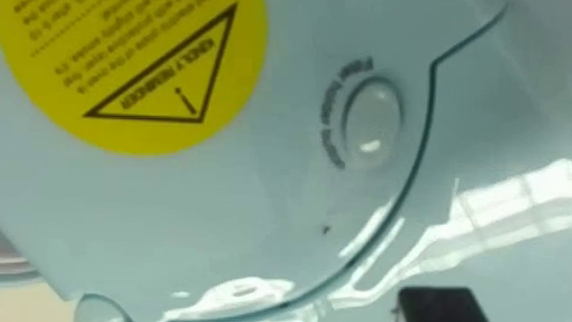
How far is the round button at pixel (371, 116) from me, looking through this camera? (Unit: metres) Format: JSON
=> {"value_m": 0.19}
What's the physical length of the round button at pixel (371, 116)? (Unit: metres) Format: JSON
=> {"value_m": 0.02}
